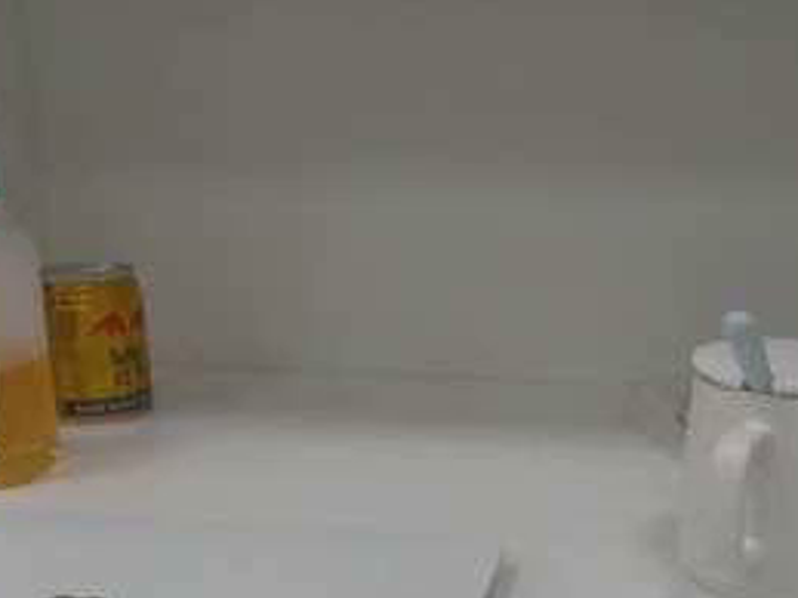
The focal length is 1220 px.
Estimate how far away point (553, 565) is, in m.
0.538
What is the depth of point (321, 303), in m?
0.838
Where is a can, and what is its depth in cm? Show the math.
Location: (100, 356)
Endpoints: (90, 262), (105, 415)
Span in the image = sqrt((105 - 90)**2 + (415 - 262)**2) = 154 px
Actual span ~ 9.1 cm
Depth = focal length * actual span / span in the image = 1220 * 9.1 / 154 = 72.1 cm
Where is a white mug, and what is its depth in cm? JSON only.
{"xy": [790, 466], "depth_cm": 47.7}
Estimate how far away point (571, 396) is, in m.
0.792
